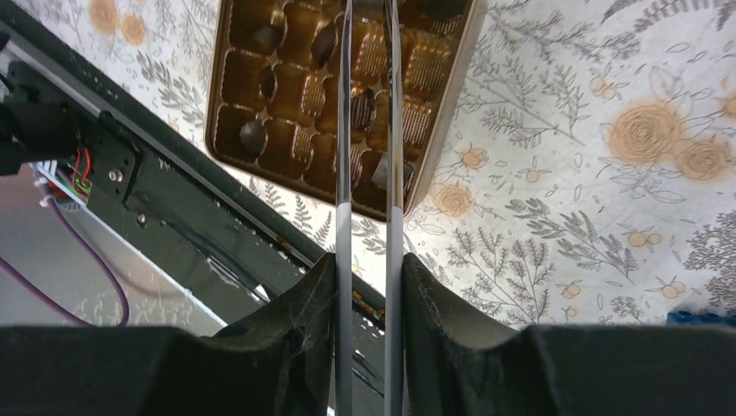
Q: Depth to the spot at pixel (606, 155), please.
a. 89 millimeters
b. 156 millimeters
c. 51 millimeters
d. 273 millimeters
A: d
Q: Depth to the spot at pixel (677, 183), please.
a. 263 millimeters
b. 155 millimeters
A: a
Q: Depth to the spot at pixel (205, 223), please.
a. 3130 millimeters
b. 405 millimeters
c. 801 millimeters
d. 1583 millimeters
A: b
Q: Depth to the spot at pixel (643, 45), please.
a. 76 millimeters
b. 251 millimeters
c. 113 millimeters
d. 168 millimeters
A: b
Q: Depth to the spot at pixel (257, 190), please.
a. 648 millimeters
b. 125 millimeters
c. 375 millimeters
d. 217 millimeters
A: c
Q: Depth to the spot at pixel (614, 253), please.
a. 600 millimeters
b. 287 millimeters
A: b
